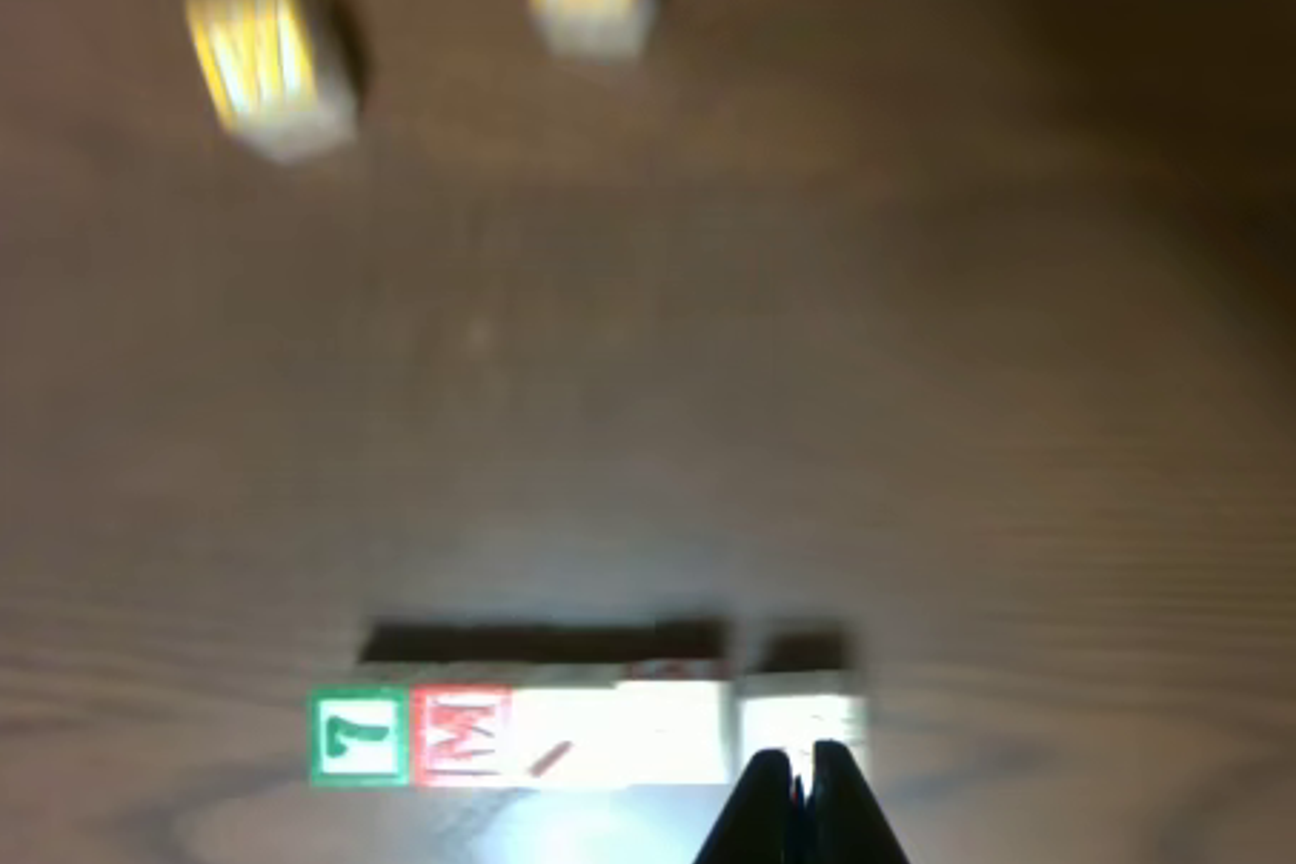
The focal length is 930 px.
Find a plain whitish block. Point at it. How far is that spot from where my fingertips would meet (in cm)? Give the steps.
Where the fingertips would meet: at (781, 826), depth ≈ 9.5 cm
Plain whitish block: at (673, 716), depth ≈ 27.1 cm
Forward = object depth - fingertip depth = 27.1 - 9.5 = 17.6 cm
Right of the fingertips ≈ -3.2 cm
Down from the fingertips ≈ 3.3 cm
Total distance = sqrt(forward^2 + right^2 + down^2) = sqrt(17.6^2 + (-3.2)^2 + 3.3^2) = 18.2 cm
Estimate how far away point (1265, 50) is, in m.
0.294
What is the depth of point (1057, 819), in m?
0.302
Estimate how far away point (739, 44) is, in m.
0.293
